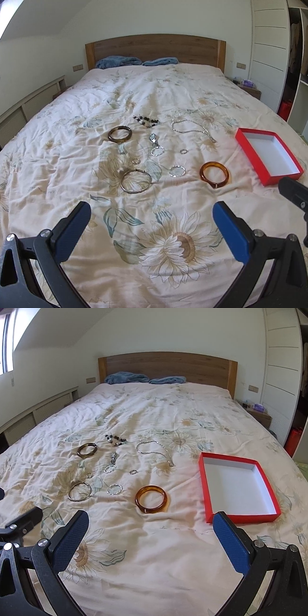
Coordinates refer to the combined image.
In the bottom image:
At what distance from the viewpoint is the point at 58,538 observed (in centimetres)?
6.4

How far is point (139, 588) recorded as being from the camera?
0.539ft

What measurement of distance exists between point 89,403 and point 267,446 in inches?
49.68

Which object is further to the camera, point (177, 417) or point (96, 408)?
point (96, 408)

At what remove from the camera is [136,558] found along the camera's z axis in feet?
0.705

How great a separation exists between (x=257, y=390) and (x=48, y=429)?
2438 millimetres

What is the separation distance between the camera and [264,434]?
0.624 m

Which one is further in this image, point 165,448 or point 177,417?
point 177,417

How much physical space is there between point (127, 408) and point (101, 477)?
0.627 metres

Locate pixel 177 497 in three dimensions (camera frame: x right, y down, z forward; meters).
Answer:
(0.057, 0.083, 0.335)

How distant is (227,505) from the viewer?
31.1 cm

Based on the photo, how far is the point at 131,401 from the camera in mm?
1012

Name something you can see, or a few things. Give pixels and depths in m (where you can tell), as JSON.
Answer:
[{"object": "dark tortoiseshell bangle", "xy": [87, 450]}, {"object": "small twisted silver ring", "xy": [114, 489]}, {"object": "floral bedspread", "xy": [147, 545], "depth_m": 0.239}, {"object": "large thin silver hoop", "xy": [80, 492]}, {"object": "amber bangle", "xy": [151, 498]}, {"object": "red box", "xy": [240, 519], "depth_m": 0.245}]

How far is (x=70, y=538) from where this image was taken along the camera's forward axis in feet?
0.231

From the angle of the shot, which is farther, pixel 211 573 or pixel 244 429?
pixel 244 429

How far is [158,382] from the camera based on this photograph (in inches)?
55.79

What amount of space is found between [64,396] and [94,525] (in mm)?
2117

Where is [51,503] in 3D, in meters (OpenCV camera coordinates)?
(-0.257, 0.101, 0.290)
